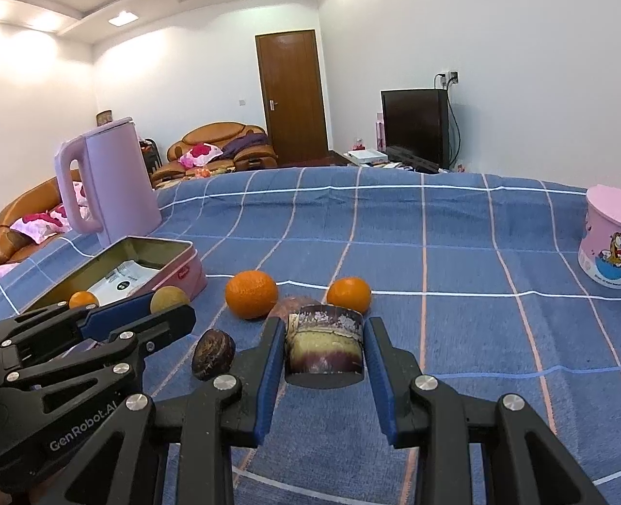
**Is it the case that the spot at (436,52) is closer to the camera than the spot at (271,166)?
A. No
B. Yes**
B

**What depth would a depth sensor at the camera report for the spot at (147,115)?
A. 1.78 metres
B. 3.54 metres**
B

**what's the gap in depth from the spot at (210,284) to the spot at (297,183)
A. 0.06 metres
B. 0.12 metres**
B

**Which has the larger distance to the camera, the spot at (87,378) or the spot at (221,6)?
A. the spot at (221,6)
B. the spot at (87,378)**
A

